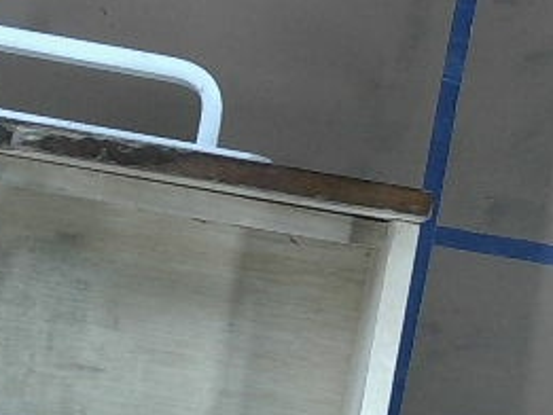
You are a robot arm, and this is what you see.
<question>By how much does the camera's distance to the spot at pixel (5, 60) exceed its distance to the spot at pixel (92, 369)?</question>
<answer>4.1 inches</answer>
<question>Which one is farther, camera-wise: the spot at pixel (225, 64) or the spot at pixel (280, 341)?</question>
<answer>the spot at pixel (225, 64)</answer>
